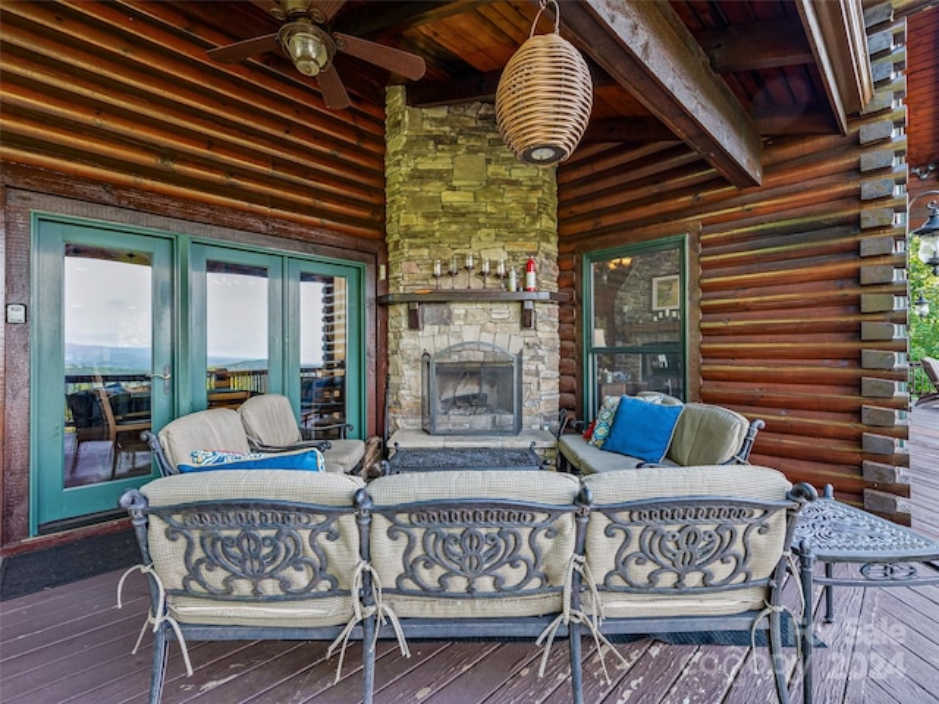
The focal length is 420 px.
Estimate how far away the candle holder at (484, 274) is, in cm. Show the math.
Edges: (486, 257), (484, 287)
Actual size ≈ 31.4 cm
Size in pixels = √((486 − 484)² + (287 − 257)²) = 30 px
Depth = focal length × actual size ÷ size in pixels = 420 × 31.4 ÷ 30 = 439.6 cm
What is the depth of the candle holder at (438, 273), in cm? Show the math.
Edges: (437, 258), (437, 289)
Actual size ≈ 31.1 cm
Size in pixels = 289 − 258 = 31 px
Depth = focal length × actual size ÷ size in pixels = 420 × 31.1 ÷ 31 = 421.4 cm
